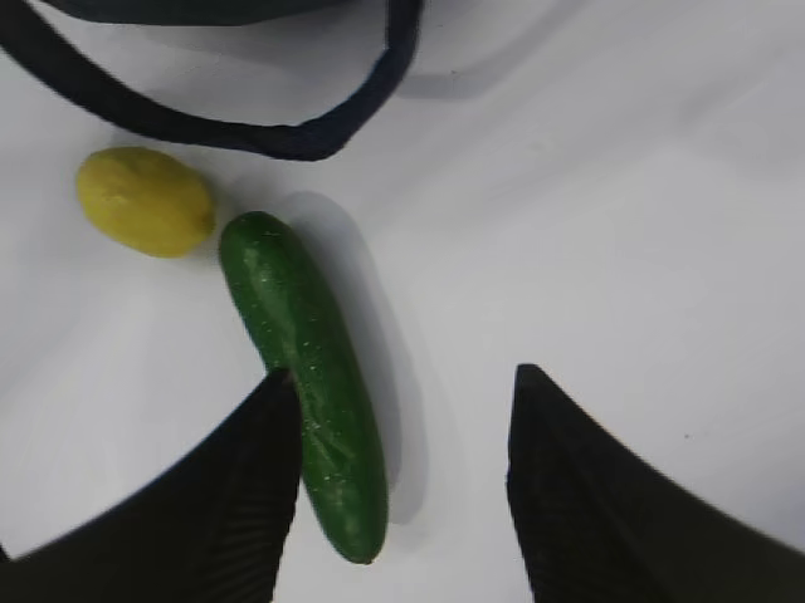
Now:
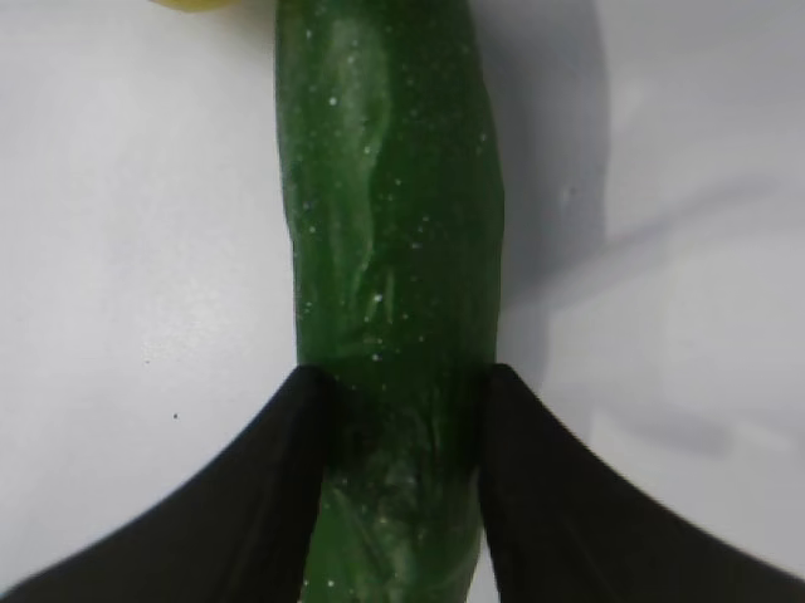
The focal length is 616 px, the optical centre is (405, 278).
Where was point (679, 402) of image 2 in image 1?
[406, 387]
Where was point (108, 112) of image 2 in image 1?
[110, 323]
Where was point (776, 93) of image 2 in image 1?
[402, 248]
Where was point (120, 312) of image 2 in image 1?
[129, 426]
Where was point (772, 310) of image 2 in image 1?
[429, 336]
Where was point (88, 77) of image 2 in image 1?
[97, 308]
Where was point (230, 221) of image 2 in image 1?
[182, 361]
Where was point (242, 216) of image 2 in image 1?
[187, 357]
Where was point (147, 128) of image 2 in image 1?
[132, 326]
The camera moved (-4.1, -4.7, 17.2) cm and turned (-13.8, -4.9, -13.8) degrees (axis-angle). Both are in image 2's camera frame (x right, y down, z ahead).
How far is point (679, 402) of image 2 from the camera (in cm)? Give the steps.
Same point in image 1: (406, 387)
Lens distortion: small
Without the rotation = (406, 387) rotated by (13.8, 4.9, 13.8) degrees = (450, 242)
Parallax in x = 450 - 679 = -229 px
Pixels from centre = 450 - 405 = 45 px
Depth = (focal length * move right - pixels from centre * move ahead) / parallax = (616 * (-4.1) - 45 * 17.2) / (-229) = (-2525.6 - 774) / (-229) = -3299.6 / (-229) = 14.4 cm
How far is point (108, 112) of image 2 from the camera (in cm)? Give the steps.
Same point in image 1: (110, 323)
Lens distortion: small
Without the rotation = (110, 323) rotated by (13.8, 4.9, 13.8) degrees = (181, 111)
Parallax in x = 181 - 108 = 73 px
Pixels from centre = 181 - 405 = -224 px
Depth = (focal length * move right - pixels from centre * move ahead) / parallax = (616 * (-4.1) - (-224) * 17.2) / 73 = (-2525.6 - (-3852.8)) / 73 = 1327.2 / 73 = 18.2 cm
